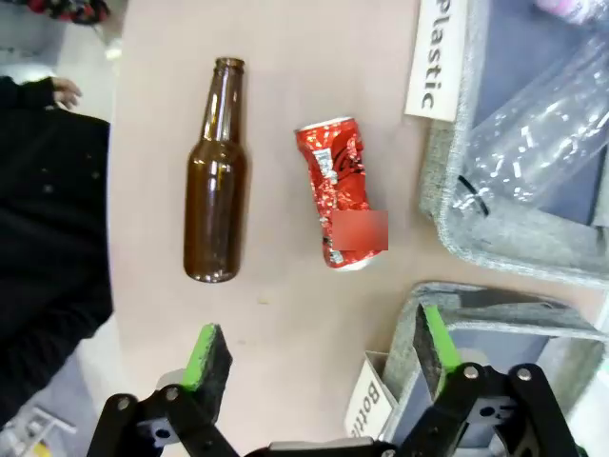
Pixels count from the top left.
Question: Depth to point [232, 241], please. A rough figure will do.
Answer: It's roughly 30cm from the lens.

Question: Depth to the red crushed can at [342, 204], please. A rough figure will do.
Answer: It's roughly 28cm from the lens.

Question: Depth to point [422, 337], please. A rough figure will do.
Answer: It's roughly 13cm from the lens.

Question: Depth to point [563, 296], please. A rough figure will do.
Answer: It's roughly 31cm from the lens.

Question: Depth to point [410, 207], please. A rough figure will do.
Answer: It's roughly 31cm from the lens.

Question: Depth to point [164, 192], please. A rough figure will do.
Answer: It's roughly 33cm from the lens.

